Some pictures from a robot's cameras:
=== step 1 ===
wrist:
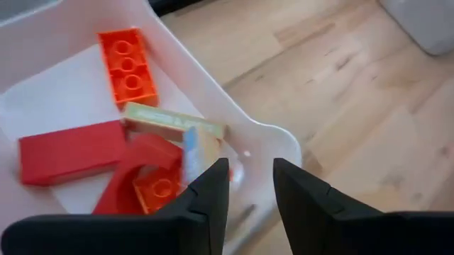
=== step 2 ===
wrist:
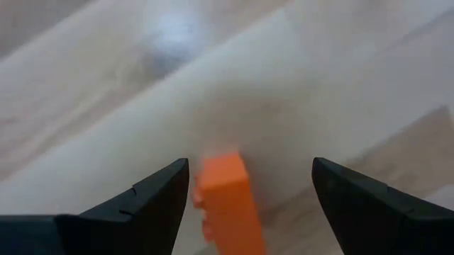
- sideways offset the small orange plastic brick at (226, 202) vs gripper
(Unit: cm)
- left 1.1 cm
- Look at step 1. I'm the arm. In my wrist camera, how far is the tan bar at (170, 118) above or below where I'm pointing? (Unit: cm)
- up 0.4 cm
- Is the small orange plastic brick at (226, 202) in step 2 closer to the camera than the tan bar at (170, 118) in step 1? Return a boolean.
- true
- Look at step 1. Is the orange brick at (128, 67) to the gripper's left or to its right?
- left
